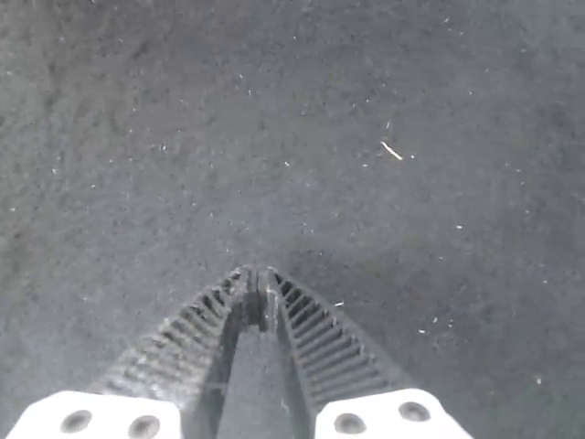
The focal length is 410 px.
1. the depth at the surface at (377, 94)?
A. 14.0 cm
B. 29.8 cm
A
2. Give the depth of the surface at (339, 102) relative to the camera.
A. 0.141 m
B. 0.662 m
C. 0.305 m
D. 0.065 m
A
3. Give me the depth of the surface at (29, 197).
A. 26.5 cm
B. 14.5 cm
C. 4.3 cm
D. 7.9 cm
B
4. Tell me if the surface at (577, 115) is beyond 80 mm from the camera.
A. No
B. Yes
B
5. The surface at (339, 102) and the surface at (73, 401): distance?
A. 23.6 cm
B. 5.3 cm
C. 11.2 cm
C
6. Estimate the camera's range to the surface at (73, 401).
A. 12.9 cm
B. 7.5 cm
B
